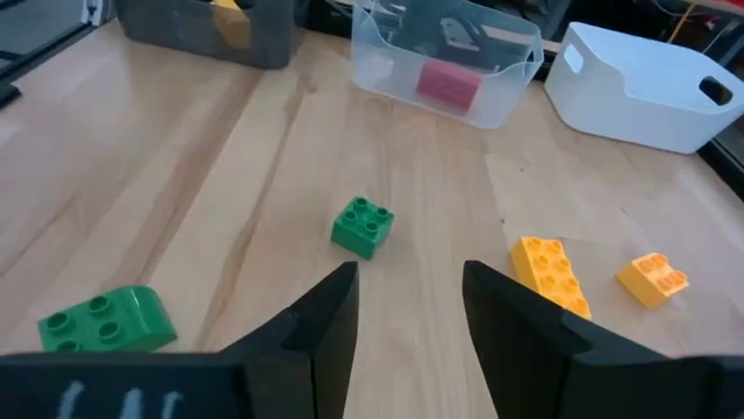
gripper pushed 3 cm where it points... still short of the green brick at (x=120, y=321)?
yes
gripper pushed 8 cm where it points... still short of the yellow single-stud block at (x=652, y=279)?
yes
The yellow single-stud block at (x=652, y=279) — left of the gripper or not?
no
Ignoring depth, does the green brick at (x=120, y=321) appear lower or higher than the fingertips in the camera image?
lower
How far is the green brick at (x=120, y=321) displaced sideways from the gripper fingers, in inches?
4.9 in left
